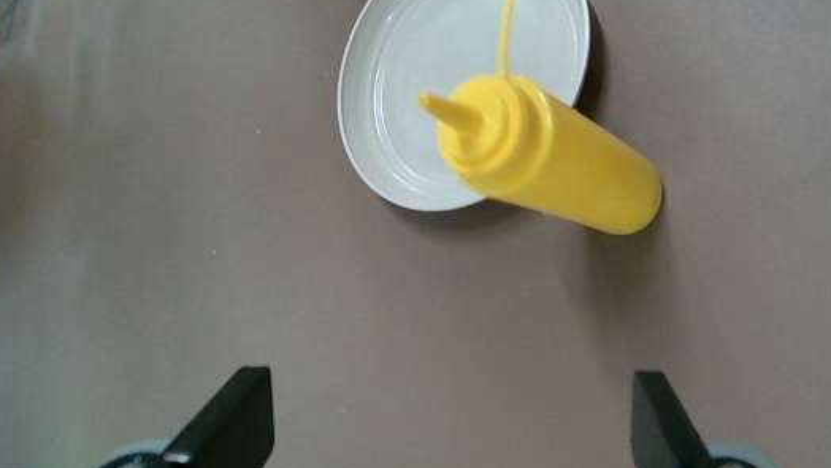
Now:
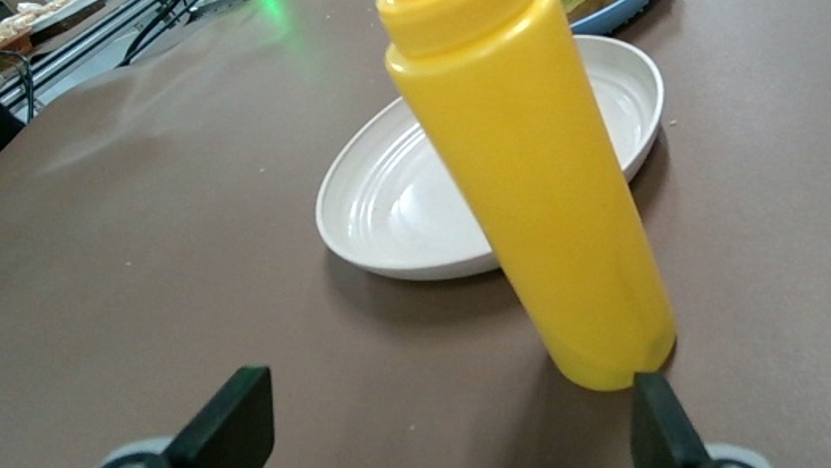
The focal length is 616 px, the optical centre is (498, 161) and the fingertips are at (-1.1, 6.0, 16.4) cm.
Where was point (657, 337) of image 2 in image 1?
[651, 198]
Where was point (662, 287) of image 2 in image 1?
[648, 165]
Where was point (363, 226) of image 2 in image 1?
[388, 151]
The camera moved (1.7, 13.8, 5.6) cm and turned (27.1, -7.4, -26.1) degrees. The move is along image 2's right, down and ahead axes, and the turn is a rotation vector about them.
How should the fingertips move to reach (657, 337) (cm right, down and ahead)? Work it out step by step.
Match in image 1: (651, 198)
Lens distortion: small
Without the rotation = (651, 198) rotated by (-27.1, 7.4, 26.1) degrees = (659, 630)
Parallax in y = 630 - 337 = 293 px
Pixels from centre = 630 - 161 = 469 px
Depth = (focal length × move down - pixels from centre × move ahead) / parallax = (616 × 13.8 - 469 × 5.6) / 293 = (8500.8 - 2626.4) / 293 = 5874.4 / 293 = 20.0 cm
Right of the camera = (x - centre x) × depth / focal length = (657 - 498) × 20.0 / 616 = 5.2 cm
Down from the camera = (y - centre y) × depth / focal length = (337 - 161) × 20.0 / 616 = 5.7 cm
Offset = (right, down, depth) - fingertips = (5.2, 5.7, 20.0) - (-1.1, 6.0, 16.4) = (6.3, -0.3, 3.6) cm
Between the fingers? no
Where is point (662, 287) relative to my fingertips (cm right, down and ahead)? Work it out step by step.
Match in image 1: (648, 165)
Lens distortion: small
Without the rotation = (648, 165) rotated by (-27.1, 7.4, 26.1) degrees = (669, 584)
Parallax in y = 584 - 287 = 297 px
Pixels from centre = 584 - 161 = 423 px
Depth = (focal length × move down - pixels from centre × move ahead) / parallax = (616 × 13.8 - 423 × 5.6) / 297 = (8500.8 - 2368.8) / 297 = 6132 / 297 = 20.6 cm
Right of the camera = (x - centre x) × depth / focal length = (662 - 498) × 20.6 / 616 = 5.5 cm
Down from the camera = (y - centre y) × depth / focal length = (287 - 161) × 20.6 / 616 = 4.2 cm
Offset = (right, down, depth) - fingertips = (5.5, 4.2, 20.6) - (-1.1, 6.0, 16.4) = (6.6, -1.8, 4.2) cm
Between the fingers? no
